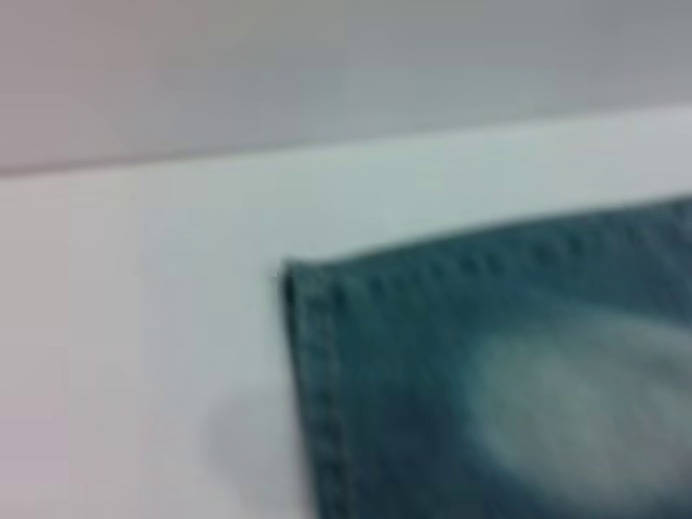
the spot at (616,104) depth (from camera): 45.0 centimeters
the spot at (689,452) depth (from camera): 29.9 centimeters
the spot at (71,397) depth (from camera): 30.0 centimeters
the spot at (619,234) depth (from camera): 37.0 centimeters
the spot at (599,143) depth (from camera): 42.5 centimeters
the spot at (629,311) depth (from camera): 34.0 centimeters
